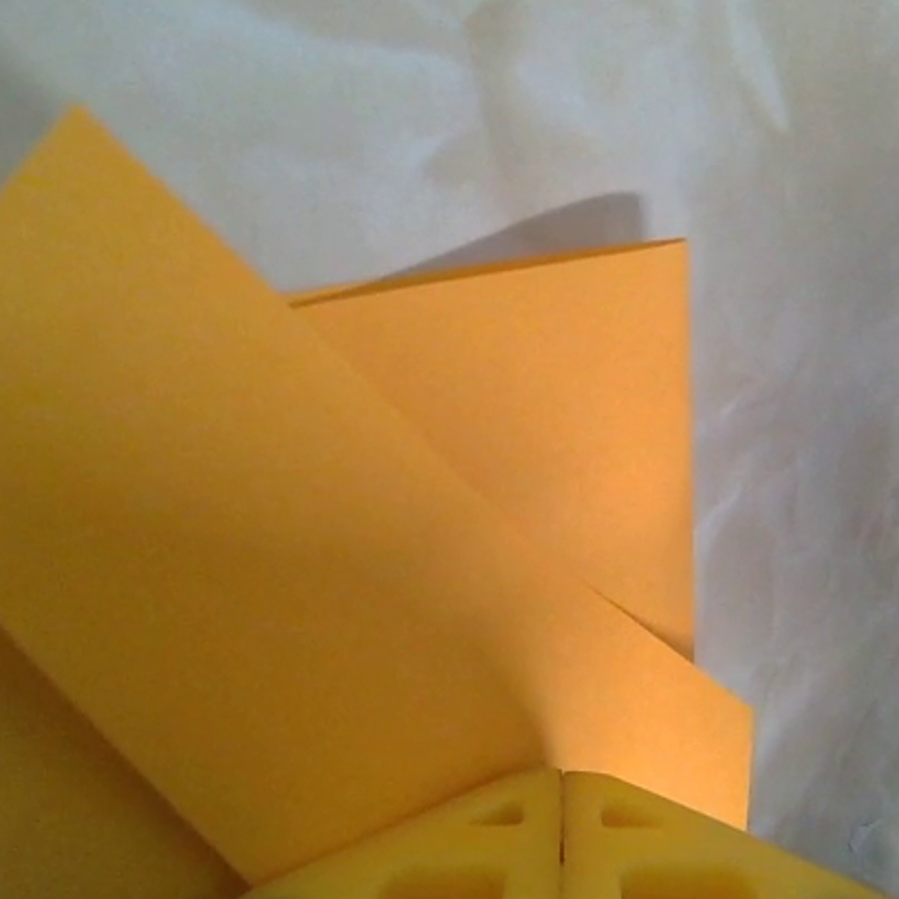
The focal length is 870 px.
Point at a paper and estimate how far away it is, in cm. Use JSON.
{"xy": [135, 455], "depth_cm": 5.7}
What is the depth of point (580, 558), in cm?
9.3
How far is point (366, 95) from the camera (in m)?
0.068
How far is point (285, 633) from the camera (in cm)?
6.6
